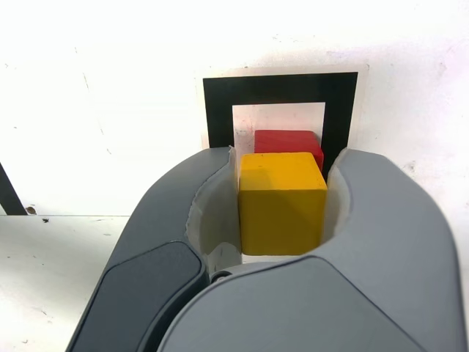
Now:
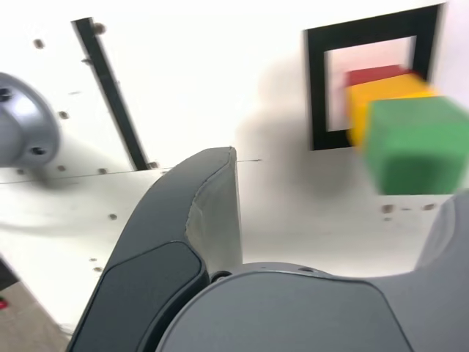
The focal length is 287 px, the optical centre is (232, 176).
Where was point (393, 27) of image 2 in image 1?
[306, 88]
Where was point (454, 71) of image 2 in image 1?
[373, 146]
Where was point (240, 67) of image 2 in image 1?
[125, 109]
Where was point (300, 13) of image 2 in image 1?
[195, 55]
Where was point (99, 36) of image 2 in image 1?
out of view
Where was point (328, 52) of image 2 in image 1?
[233, 106]
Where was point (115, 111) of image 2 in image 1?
out of view
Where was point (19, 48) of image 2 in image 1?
out of view
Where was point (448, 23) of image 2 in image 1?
[366, 94]
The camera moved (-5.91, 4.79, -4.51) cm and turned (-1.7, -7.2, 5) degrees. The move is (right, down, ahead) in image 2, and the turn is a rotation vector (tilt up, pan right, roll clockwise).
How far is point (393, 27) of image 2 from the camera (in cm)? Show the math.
Match in image 1: (306, 88)
Lens distortion: small
Corrected for the turn = (306, 88) rotated by (1.7, 7.2, -5) degrees = (338, 67)
Disparity in x = 338 − 393 = -55 px
Pixels from centre = 338 − 232 = 106 px
Depth = (focal length × move right − pixels from centre × move ahead) / disparity = (287 × (-5.91) − 106 × (-4.51)) / (-55) = (-1696.17 − (-478.06)) / (-55) = -1218.11 / (-55) = 22.1 cm
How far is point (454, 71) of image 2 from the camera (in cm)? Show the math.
Match in image 1: (373, 146)
Lens distortion: small
Corrected for the turn = (373, 146) rotated by (1.7, 7.2, -5) degrees = (418, 120)
Disparity in y = 120 − 71 = 49 px
Pixels from centre = 120 − 176 = -56 px
Depth = (focal length × move down − pixels from centre × move ahead) / disparity = (287 × 4.79 − (-56) × (-4.51)) / 49 = (1374.73 − 252.56) / 49 = 1122.17 / 49 = 22.9 cm
